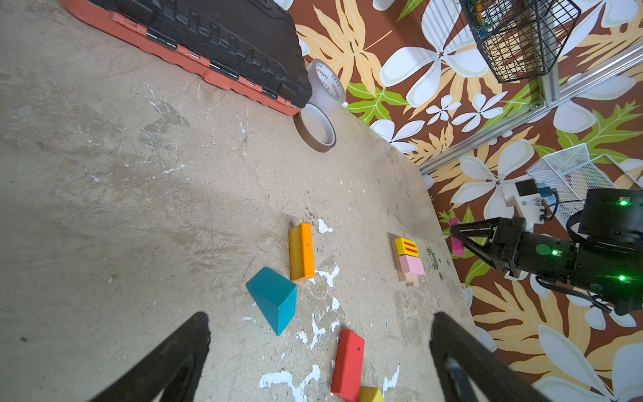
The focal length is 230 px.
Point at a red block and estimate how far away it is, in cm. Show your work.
Location: (349, 360)
Edges: (335, 364), (362, 367)
Span in pixels = sqrt((362 - 335)**2 + (367 - 364)**2) = 27 px
Real span ~ 3.2 cm
Depth = focal length * real span / span in pixels = 230 * 3.2 / 27 = 27.3 cm
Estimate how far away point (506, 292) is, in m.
0.633
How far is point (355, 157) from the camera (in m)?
0.497
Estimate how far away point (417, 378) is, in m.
0.346
